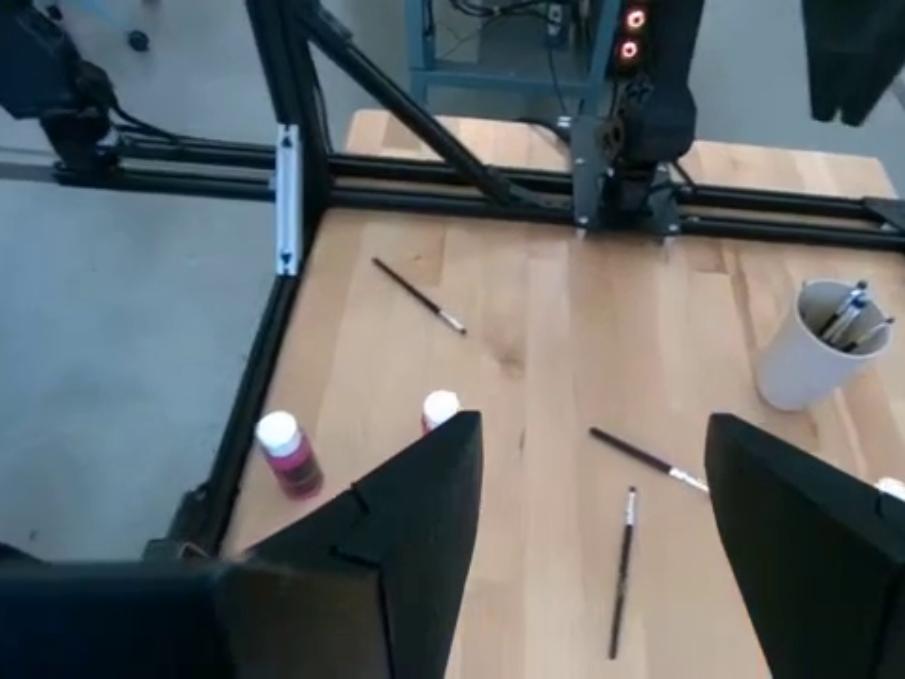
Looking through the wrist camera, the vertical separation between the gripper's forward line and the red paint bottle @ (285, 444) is 171 millimetres down.
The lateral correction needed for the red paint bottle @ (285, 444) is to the left.
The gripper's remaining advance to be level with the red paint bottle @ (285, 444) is 285 millimetres.
